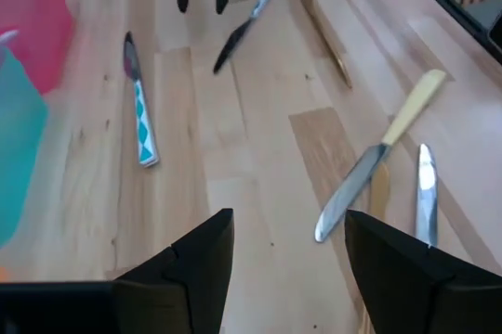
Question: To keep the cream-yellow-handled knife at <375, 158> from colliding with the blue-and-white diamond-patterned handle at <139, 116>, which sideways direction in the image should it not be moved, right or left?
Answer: Left.

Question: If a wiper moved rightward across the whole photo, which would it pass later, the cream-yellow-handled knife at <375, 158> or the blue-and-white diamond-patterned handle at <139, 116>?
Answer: The cream-yellow-handled knife.

